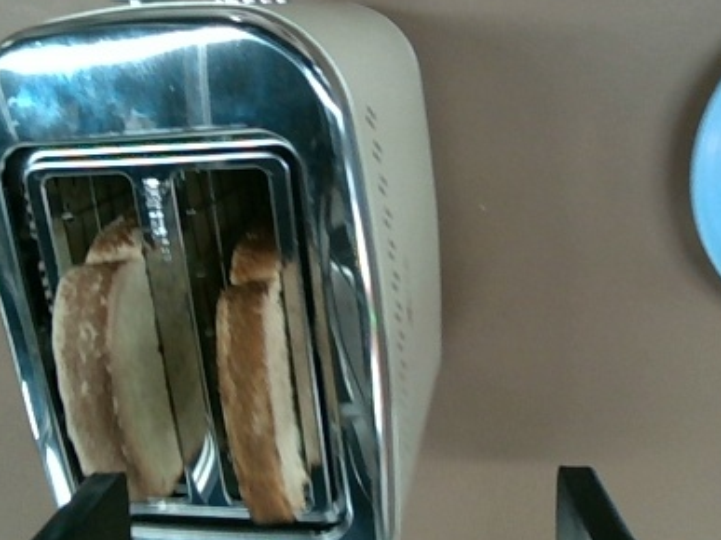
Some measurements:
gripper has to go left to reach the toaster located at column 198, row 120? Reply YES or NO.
YES
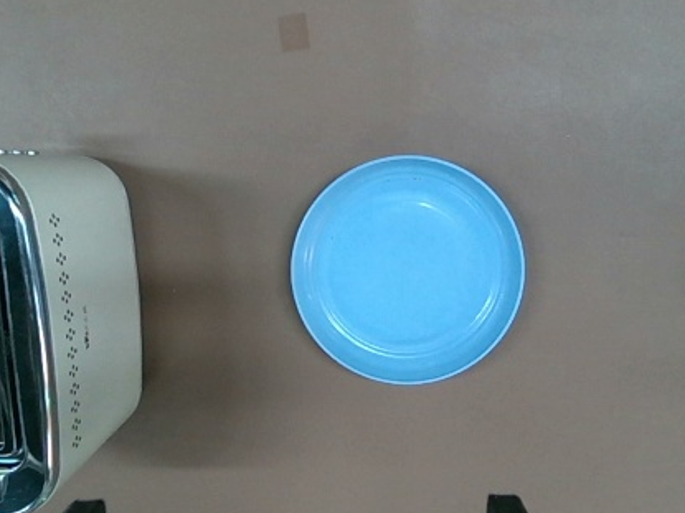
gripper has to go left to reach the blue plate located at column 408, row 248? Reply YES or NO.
NO
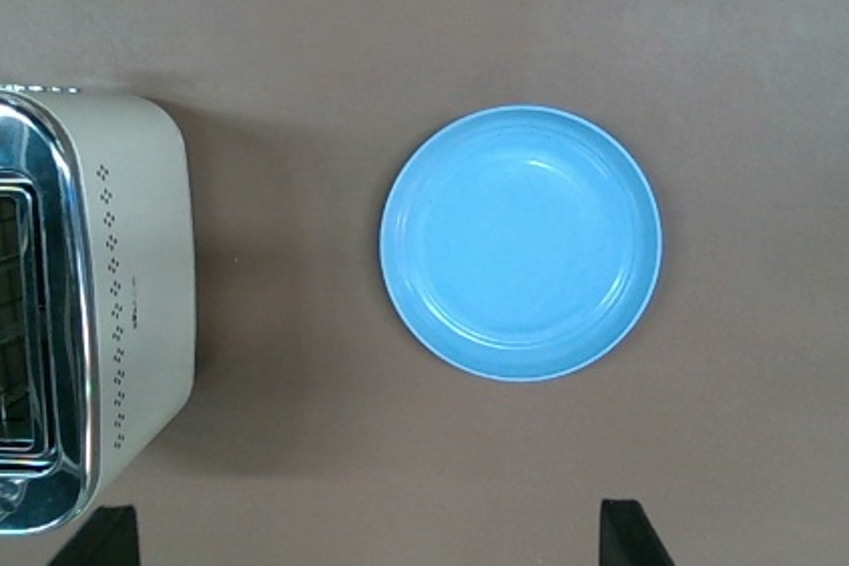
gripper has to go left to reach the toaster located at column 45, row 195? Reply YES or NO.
YES
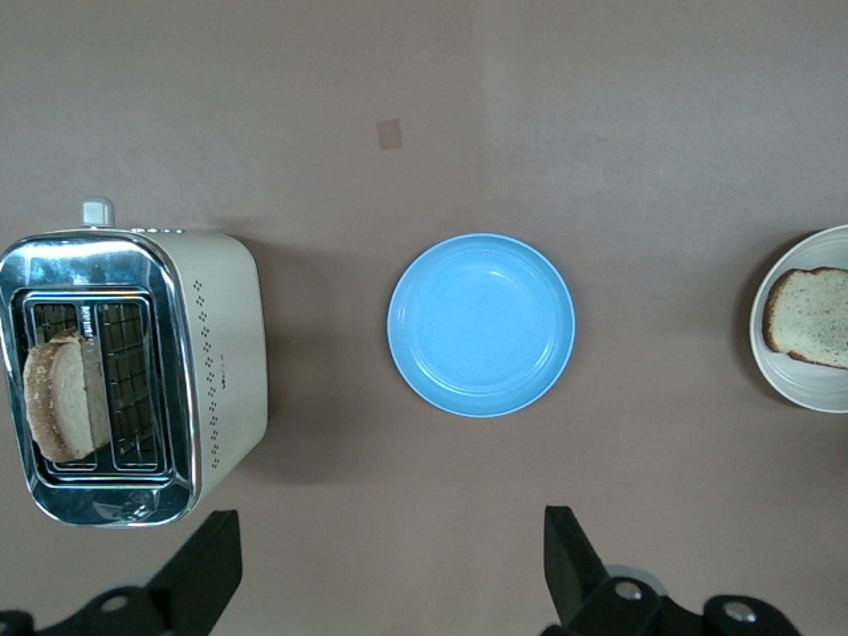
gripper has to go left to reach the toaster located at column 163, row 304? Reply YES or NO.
YES
